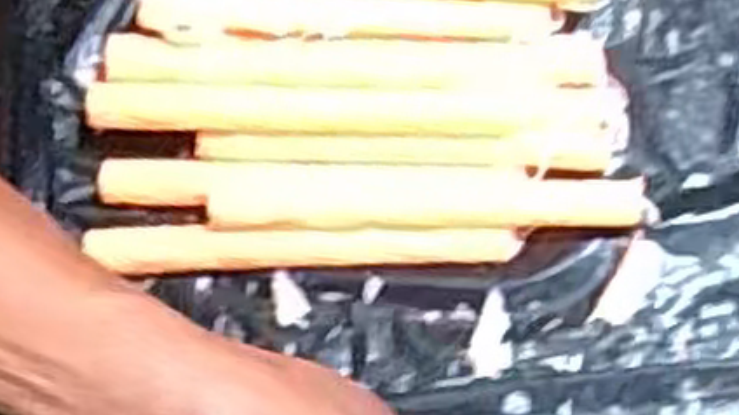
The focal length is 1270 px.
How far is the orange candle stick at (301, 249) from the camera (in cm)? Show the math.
Edge pixels: (84, 252), (523, 238)
Actual span ≈ 20.2 cm
Apparent span = √((523 − 84)² + (252 − 238)²) = 439 px
Distance from the camera = focal length × actual span / apparent span = 1270 × 20.2 / 439 = 58.4 cm
